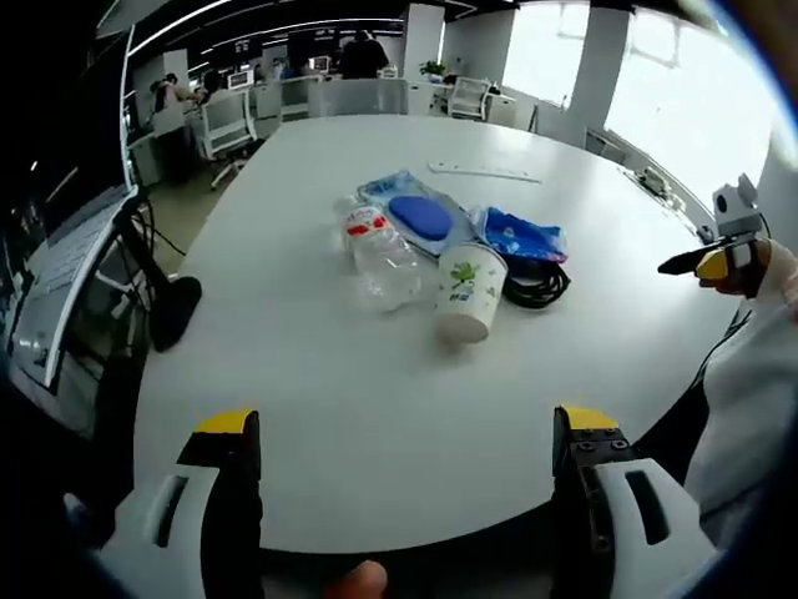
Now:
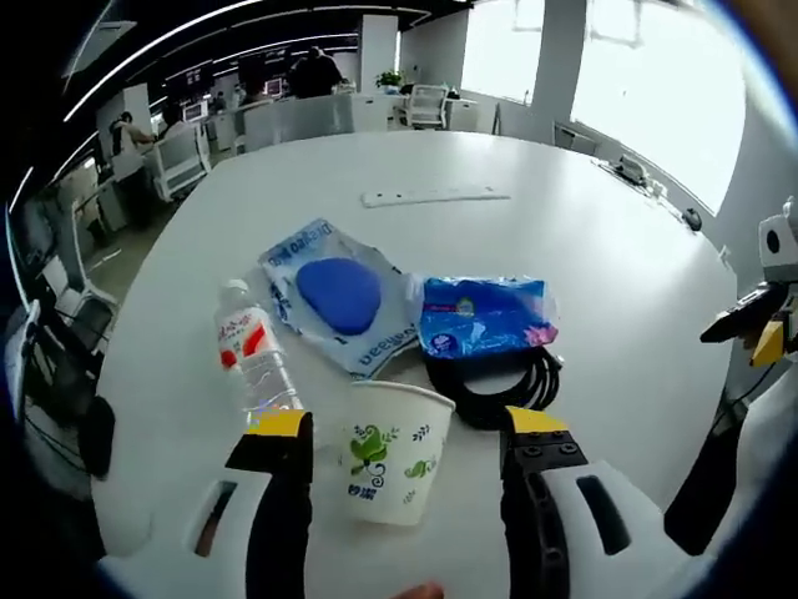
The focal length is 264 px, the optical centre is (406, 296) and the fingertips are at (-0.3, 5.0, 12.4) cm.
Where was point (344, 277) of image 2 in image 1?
[426, 207]
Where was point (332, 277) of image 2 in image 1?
[417, 206]
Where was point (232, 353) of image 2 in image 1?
[365, 226]
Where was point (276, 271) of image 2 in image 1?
[371, 198]
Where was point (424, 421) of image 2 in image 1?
[494, 267]
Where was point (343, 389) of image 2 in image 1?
[431, 267]
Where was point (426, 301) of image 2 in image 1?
[488, 219]
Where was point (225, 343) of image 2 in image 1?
[355, 222]
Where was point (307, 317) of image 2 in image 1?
[400, 226]
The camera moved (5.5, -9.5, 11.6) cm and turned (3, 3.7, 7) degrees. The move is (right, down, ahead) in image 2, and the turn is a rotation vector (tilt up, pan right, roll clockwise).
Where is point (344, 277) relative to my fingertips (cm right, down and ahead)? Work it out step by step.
In image 1: (426, 207)
Lens distortion: small
Without the rotation = (426, 207) rotated by (-3, -3.7, -7) degrees = (399, 222)
Parallax in x = 399 - 344 = 55 px
Pixels from centre = 399 - 406 = -7 px
Depth = (focal length × move right - pixels from centre × move ahead) / parallax = (264 × 5.5 - (-7) × 11.6) / 55 = (1452 - (-81.2)) / 55 = 1533.2 / 55 = 27.9 cm
Right of the camera = (x - centre x) × depth / focal length = (344 - 406) × 27.9 / 264 = -6.6 cm
Down from the camera = (y - centre y) × depth / focal length = (277 - 296) × 27.9 / 264 = -2.0 cm
Offset = (right, down, depth) - fingertips = (-6.6, -2.0, 27.9) - (-0.3, 5.0, 12.4) = (-6.3, -7.0, 15.5) cm
Would closing now pinch that exact spot? no
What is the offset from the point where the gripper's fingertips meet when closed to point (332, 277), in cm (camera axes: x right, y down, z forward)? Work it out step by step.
In image 1: (417, 206)
Lens distortion: small
Without the rotation = (417, 206) rotated by (-3, -3.7, -7) degrees = (390, 221)
Parallax in x = 390 - 332 = 58 px
Pixels from centre = 390 - 406 = -16 px
Depth = (focal length × move right - pixels from centre × move ahead) / parallax = (264 × 5.5 - (-16) × 11.6) / 58 = (1452 - (-185.6)) / 58 = 1637.6 / 58 = 28.2 cm
Right of the camera ≈ -8.2 cm
Down from the camera ≈ -2.1 cm
Offset = (right, down, depth) - fingertips = (-8.2, -2.1, 28.2) - (-0.3, 5.0, 12.4) = (-7.9, -7.1, 15.8) cm
Would closing now pinch that exact spot? no
